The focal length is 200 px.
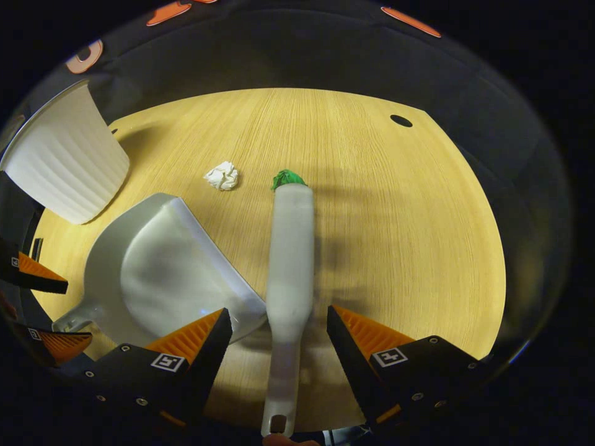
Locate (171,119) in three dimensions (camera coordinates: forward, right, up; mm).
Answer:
(330, -277, 276)

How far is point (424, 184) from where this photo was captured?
264mm

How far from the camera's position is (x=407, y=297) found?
0.598 feet

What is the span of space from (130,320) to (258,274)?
0.167 metres

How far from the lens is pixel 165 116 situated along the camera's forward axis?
0.343 meters

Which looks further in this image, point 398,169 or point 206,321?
point 398,169

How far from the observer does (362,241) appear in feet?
0.693

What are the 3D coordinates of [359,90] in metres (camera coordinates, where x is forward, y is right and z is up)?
(0.406, 0.184, 0.405)

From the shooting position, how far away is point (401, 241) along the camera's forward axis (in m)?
0.214

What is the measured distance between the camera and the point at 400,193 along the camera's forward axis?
9.83 inches

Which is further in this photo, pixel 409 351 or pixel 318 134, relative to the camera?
pixel 318 134

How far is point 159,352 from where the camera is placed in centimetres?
6.3

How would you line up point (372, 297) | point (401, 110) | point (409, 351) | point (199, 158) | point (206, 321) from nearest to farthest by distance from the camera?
point (409, 351) → point (206, 321) → point (372, 297) → point (199, 158) → point (401, 110)

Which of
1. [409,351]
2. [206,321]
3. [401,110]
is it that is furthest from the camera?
[401,110]

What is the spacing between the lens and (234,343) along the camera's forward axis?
0.495 feet

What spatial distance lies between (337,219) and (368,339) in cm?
15.1

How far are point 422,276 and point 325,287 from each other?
121 millimetres

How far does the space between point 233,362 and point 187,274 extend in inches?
4.58

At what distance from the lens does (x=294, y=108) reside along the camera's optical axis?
34.5 cm

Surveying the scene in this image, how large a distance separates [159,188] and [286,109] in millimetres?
292

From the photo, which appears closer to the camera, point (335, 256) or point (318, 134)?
point (335, 256)

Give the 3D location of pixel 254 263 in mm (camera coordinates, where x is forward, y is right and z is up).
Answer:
(193, -43, -47)

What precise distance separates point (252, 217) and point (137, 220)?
0.153 metres
